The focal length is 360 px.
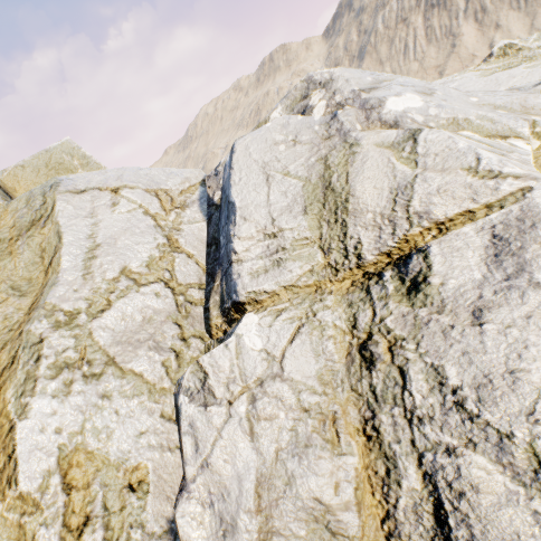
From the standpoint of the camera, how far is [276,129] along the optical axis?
19.4 ft

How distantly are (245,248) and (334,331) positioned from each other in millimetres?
1751

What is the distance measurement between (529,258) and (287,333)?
2.57 metres

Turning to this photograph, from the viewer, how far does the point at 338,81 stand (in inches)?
246

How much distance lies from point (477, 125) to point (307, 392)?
4368 millimetres

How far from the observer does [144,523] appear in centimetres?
415

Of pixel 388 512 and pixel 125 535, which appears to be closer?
pixel 388 512

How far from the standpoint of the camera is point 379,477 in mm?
3747

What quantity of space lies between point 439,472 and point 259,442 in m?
1.78

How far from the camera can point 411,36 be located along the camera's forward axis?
188ft

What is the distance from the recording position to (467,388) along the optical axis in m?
3.44

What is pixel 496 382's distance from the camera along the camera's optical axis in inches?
130

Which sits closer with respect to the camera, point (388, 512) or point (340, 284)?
point (388, 512)

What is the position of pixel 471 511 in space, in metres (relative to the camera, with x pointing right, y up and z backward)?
(1.63, -1.97, -3.16)

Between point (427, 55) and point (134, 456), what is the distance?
64.7m

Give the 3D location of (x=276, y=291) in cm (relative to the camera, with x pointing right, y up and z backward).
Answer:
(7, -27, -493)

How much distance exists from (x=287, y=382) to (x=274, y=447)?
0.71 meters

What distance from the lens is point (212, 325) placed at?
20.0ft

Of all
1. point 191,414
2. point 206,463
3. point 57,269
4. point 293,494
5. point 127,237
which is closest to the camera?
point 293,494

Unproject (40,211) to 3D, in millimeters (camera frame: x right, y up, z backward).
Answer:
(-4507, 1153, -6621)

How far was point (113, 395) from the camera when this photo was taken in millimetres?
4892

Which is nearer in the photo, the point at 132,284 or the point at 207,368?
the point at 207,368

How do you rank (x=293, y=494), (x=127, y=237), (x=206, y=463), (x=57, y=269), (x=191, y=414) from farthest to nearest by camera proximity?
(x=127, y=237) → (x=57, y=269) → (x=191, y=414) → (x=206, y=463) → (x=293, y=494)
